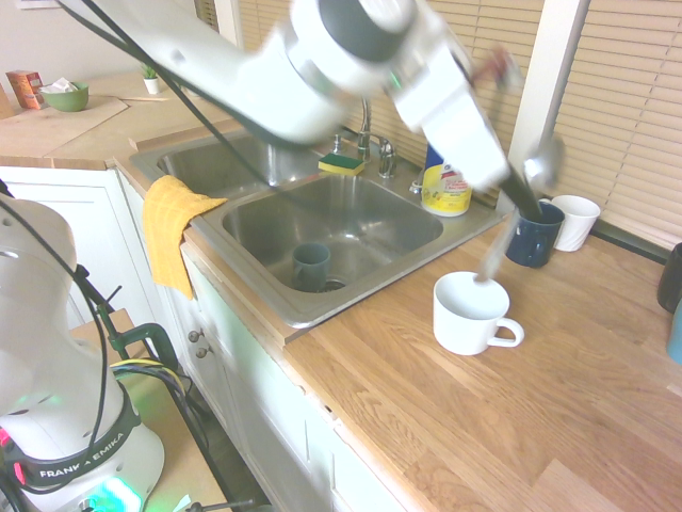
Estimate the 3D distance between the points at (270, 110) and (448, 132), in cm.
16.0
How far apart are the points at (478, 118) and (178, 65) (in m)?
0.26
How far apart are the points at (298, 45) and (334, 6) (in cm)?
4.0
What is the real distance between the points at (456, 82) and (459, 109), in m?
0.03
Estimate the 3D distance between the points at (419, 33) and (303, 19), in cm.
12.4
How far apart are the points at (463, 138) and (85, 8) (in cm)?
30.4
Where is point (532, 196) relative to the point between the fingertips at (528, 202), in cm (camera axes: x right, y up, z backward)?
-0.1, 0.4, 1.2
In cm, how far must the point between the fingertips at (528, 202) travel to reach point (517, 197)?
2.0
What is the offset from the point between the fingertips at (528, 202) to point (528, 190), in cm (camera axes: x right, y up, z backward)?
-0.8, 1.1, 1.7
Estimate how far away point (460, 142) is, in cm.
36.5
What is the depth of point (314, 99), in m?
0.36
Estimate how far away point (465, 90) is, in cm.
36.0
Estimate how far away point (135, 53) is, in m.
0.34
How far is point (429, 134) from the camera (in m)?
0.37
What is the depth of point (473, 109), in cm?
35.4
